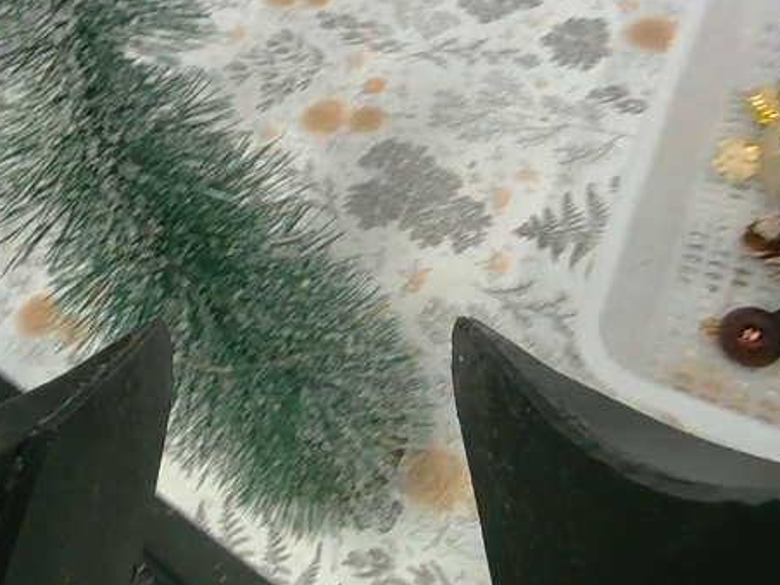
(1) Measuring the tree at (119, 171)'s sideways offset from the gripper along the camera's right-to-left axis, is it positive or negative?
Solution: Positive
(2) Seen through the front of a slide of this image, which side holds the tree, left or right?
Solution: Left
